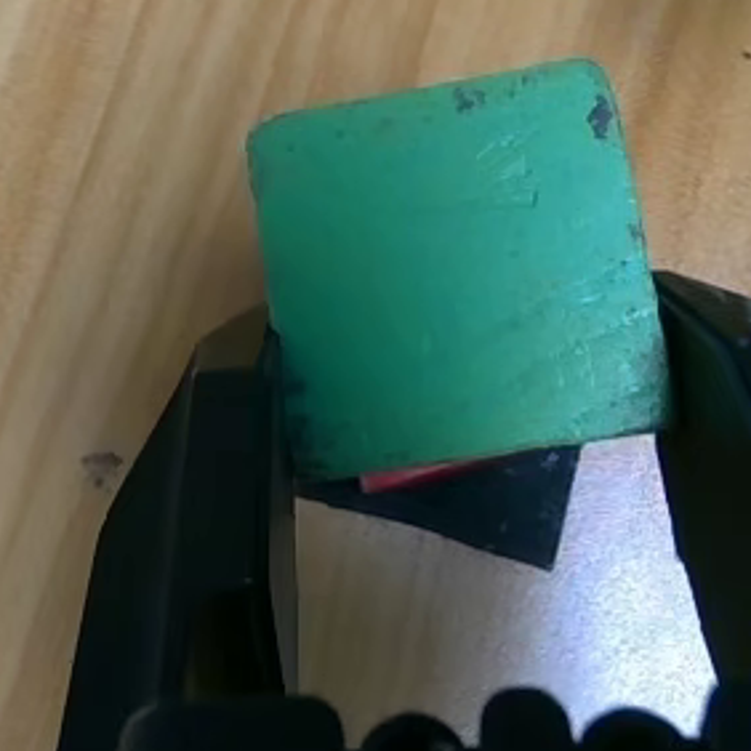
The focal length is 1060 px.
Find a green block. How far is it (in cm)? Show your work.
Position in the image: (462, 267)
Edge pixels: (269, 306), (644, 239)
Span in pixels = √((644 − 269)² + (306 − 239)²) = 381 px
Real span ≈ 4.2 cm
Distance = focal length × real span / span in pixels = 1060 × 4.2 / 381 = 11.7 cm
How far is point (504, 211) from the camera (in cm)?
11.7
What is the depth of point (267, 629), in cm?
8.3
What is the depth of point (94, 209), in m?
0.205
